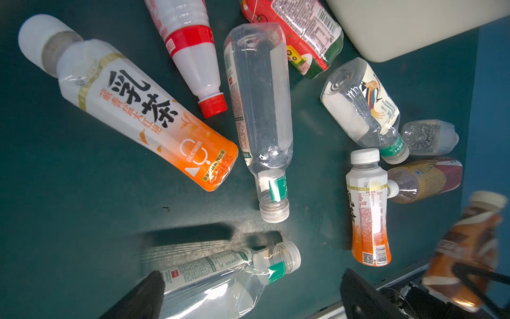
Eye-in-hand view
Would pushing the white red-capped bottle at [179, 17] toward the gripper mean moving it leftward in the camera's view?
no

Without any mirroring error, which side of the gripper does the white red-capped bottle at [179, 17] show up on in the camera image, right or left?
left

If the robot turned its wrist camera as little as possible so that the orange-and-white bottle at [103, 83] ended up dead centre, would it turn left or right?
left

